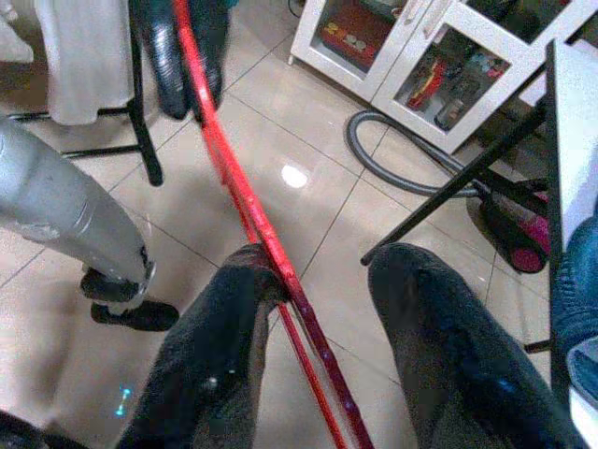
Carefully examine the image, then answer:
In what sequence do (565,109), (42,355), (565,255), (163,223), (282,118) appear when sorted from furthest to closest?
(282,118) → (163,223) → (42,355) → (565,109) → (565,255)

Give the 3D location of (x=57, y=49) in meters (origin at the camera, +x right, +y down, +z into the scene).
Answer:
(-0.453, -0.322, 0.709)

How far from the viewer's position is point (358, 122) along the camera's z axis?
133.7 cm

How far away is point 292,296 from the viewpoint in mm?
94

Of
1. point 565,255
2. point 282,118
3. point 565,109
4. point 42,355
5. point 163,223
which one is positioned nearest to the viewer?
point 565,255

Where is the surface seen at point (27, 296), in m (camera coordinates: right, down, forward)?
(-0.563, 0.158, 0.783)

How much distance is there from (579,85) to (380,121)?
889 millimetres

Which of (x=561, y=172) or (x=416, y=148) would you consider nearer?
(x=561, y=172)

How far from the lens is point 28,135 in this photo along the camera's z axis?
1.132 ft

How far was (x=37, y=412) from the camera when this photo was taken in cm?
69.7

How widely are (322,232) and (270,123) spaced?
0.42m

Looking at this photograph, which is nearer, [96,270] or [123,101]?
[96,270]

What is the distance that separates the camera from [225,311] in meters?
0.07

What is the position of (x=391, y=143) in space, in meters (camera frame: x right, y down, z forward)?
(0.339, -0.276, 1.356)

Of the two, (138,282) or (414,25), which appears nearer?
(138,282)

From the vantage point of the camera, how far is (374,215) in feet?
3.80

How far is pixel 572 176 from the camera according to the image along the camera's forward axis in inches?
16.01

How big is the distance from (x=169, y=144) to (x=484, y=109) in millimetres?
975

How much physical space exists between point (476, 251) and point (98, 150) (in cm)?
115.3

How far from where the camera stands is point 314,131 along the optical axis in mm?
1278

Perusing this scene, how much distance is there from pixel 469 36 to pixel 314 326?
4.087 ft

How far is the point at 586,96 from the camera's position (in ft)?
1.70

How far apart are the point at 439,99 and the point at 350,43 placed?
38.2 centimetres
